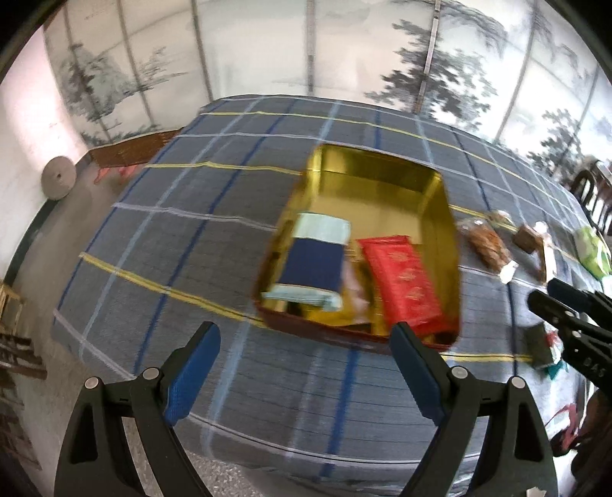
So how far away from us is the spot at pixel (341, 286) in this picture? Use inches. 8.2 inches.
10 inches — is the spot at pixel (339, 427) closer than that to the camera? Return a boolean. True
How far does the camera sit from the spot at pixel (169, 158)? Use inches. 14.6 inches.
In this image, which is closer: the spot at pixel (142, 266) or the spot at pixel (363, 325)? The spot at pixel (363, 325).
